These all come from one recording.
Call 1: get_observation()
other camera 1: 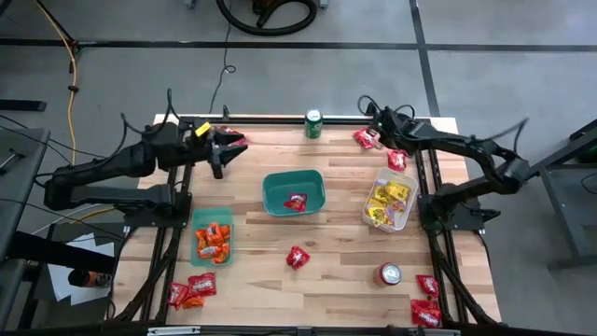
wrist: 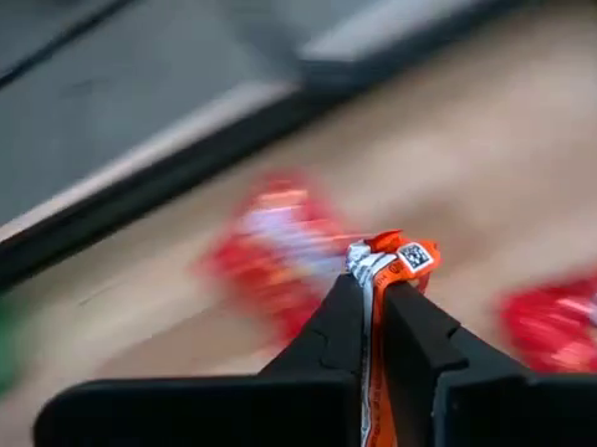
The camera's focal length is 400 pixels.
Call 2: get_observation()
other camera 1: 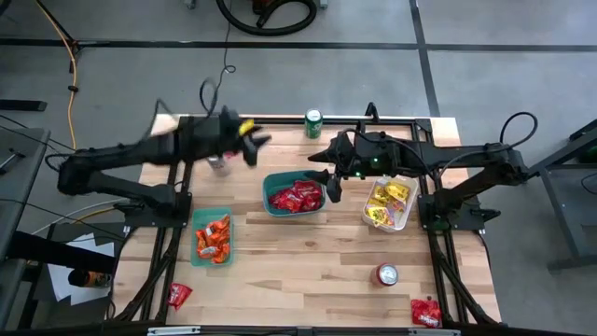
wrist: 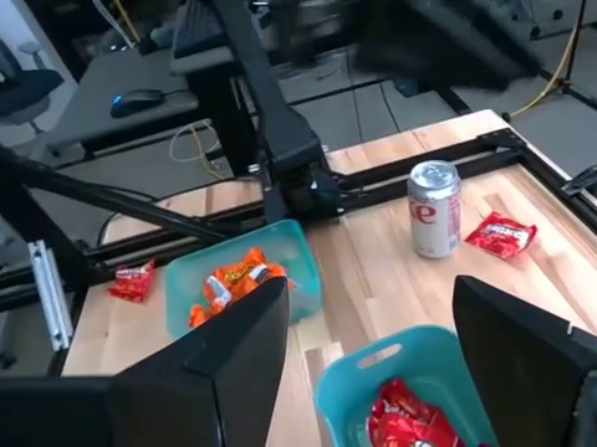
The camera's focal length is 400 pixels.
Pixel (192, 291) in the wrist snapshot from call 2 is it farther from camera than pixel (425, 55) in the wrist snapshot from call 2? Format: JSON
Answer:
{"answer": true}
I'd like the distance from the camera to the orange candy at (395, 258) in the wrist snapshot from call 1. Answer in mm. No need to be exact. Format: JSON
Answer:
{"answer_mm": 104}
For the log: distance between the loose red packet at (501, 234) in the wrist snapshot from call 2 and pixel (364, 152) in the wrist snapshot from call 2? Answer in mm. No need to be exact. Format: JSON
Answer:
{"answer_mm": 312}
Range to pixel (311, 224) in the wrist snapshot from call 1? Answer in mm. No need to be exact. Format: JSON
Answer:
{"answer_mm": 201}
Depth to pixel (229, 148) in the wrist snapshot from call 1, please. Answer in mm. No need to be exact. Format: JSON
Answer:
{"answer_mm": 221}
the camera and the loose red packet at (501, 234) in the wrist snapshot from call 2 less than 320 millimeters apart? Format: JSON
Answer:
{"answer": false}
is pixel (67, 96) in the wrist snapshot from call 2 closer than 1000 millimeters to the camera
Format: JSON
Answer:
{"answer": false}
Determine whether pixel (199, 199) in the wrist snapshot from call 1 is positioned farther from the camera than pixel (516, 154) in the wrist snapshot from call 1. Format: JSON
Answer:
{"answer": true}
